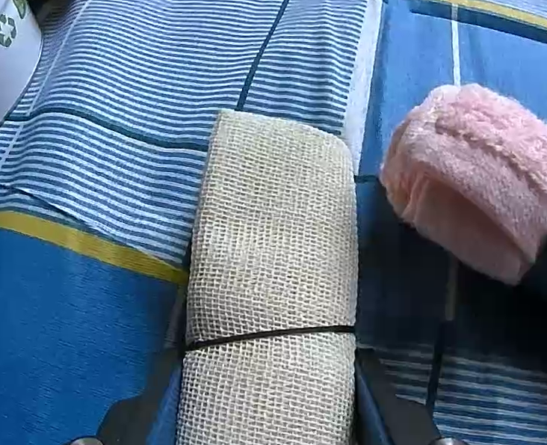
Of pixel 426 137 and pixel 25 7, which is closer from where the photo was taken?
pixel 426 137

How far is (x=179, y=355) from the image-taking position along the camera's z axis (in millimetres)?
109

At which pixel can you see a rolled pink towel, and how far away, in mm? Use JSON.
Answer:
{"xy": [486, 180], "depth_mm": 104}

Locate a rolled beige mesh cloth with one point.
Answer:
(269, 308)

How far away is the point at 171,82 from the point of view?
0.559ft

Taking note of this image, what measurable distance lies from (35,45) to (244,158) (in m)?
0.132

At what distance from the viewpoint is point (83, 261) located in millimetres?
135

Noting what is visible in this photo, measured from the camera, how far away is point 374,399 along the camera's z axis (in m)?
0.093

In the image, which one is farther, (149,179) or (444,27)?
(444,27)

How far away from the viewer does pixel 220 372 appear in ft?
0.336

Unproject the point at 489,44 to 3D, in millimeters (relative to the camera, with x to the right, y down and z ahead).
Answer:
(94, -78, 174)

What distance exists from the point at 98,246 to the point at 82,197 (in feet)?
0.066

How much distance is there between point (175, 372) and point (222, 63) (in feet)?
0.398

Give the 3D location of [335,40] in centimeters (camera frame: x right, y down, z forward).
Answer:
(2.5, -7.3, 17.4)

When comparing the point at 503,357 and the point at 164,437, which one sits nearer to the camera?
the point at 164,437

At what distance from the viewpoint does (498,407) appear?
109mm

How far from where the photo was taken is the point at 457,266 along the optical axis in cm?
12.9

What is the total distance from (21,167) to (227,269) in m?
0.099

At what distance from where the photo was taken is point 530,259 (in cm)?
10.4
